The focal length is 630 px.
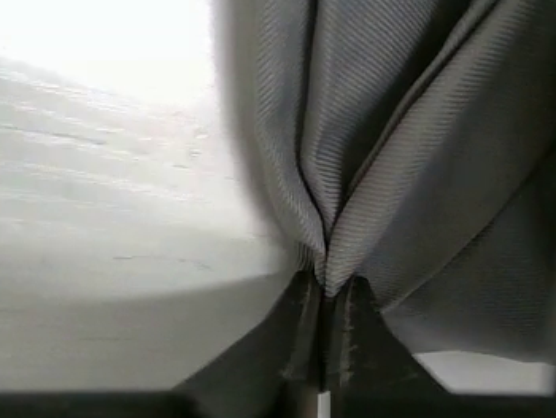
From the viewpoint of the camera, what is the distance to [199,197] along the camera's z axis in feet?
0.42

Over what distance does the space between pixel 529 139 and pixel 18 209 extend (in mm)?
109

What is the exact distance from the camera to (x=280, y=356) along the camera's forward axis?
0.09 metres

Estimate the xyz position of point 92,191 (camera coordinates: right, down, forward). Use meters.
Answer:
(-0.033, -0.003, 0.117)

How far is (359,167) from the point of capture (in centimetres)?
13.0

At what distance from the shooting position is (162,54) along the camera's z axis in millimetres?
115

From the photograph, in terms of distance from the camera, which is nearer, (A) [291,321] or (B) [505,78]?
(A) [291,321]

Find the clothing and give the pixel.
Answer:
(463,102)

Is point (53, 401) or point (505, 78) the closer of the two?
point (53, 401)

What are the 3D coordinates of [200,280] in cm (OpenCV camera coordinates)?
(-1.6, 1.5, 13.5)

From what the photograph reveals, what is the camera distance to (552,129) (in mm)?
142

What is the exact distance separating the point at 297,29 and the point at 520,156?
6.4cm

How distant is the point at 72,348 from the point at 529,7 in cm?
11.5

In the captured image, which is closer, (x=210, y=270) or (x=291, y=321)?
(x=291, y=321)

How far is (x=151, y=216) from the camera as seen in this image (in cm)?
12.4

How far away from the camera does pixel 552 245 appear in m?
0.15

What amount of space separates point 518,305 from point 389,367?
8.0 cm

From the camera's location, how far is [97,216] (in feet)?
0.39
